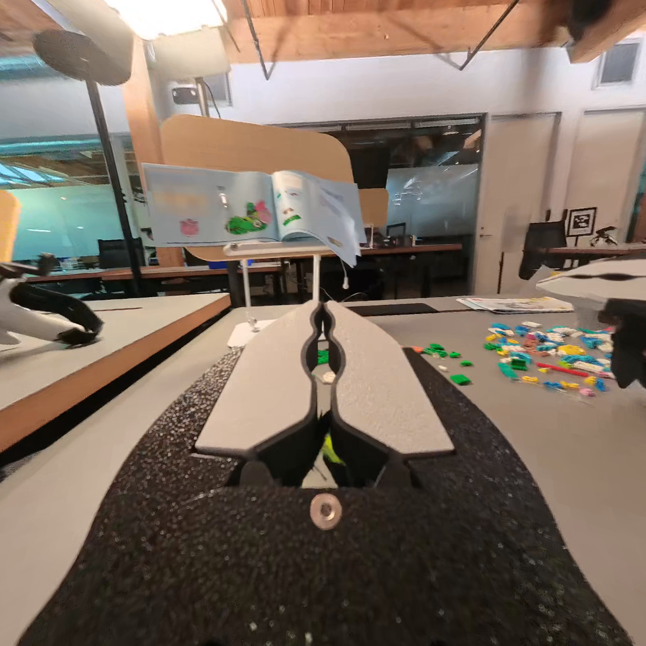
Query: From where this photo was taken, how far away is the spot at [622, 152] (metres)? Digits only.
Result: 3.670
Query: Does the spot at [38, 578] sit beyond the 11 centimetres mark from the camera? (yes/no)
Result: yes
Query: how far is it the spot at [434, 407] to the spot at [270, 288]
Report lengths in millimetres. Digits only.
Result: 2138
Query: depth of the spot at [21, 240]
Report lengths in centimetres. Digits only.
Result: 355.6
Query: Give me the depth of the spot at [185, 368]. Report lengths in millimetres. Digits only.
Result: 390
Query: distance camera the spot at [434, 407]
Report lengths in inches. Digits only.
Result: 2.9
